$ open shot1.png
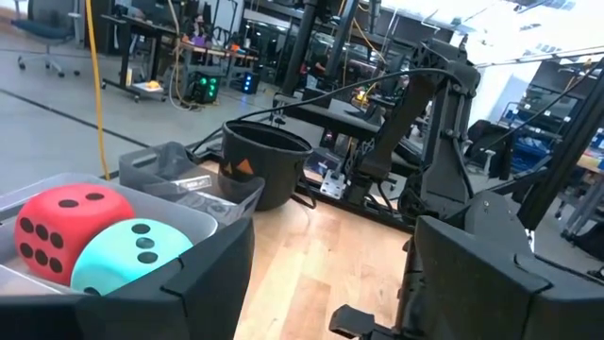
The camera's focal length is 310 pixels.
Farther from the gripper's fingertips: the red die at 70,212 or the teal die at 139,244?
The red die
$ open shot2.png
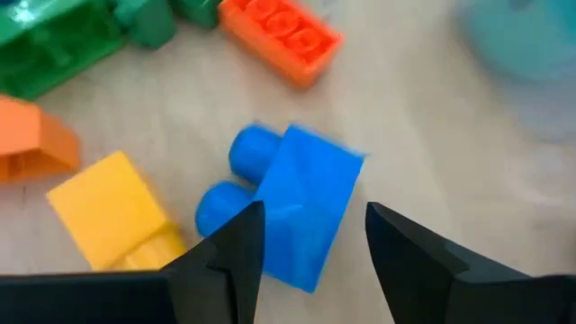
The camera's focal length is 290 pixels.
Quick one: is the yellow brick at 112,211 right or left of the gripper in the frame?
Left
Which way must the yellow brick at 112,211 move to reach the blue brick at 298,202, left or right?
Right
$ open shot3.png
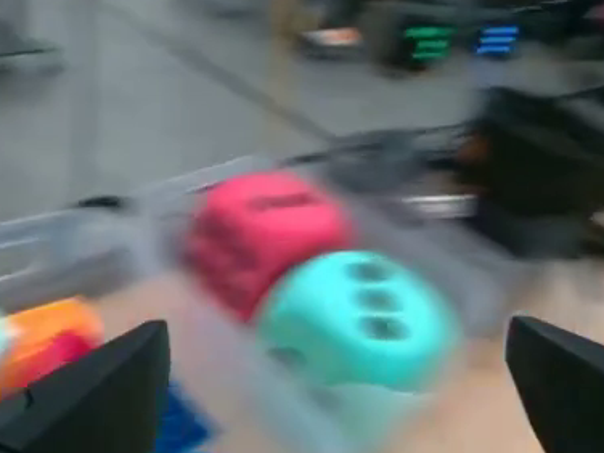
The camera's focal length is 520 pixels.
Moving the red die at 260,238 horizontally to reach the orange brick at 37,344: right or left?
Left
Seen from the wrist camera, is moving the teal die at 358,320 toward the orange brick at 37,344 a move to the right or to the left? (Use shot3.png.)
Left
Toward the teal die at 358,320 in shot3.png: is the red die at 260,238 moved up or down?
Down
